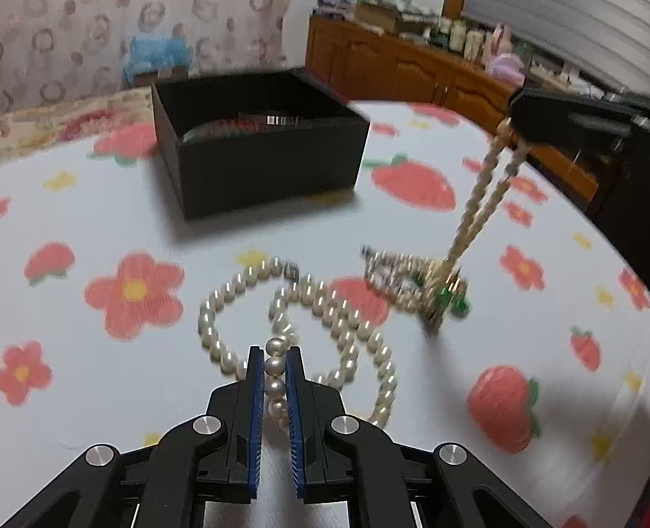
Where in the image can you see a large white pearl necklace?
(332, 322)

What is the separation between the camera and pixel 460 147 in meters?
0.371

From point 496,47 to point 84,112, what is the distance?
1.733 meters

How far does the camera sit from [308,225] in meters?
0.221

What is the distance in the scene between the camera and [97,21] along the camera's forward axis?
122.2 cm

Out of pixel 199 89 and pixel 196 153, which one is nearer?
pixel 196 153

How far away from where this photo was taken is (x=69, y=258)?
16.6 cm

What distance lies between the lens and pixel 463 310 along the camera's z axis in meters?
0.195

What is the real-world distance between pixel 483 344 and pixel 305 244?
0.397ft

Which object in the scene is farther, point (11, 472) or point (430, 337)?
point (430, 337)

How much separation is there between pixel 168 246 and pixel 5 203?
16.7 centimetres

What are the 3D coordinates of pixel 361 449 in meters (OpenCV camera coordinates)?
(0.009, 0.042, 0.071)

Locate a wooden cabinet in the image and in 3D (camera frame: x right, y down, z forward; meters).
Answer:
[417,67], at (0.464, -0.914, 1.409)

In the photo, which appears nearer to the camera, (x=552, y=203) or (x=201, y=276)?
(x=201, y=276)

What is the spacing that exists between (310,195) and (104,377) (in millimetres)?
177

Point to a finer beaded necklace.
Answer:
(484, 204)

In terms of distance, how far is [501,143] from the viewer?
0.108 meters

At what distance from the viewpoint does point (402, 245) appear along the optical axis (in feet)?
0.738

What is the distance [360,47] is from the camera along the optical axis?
166.0 centimetres

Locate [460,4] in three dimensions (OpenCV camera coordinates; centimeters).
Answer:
(83.6, -146.0, 145.9)
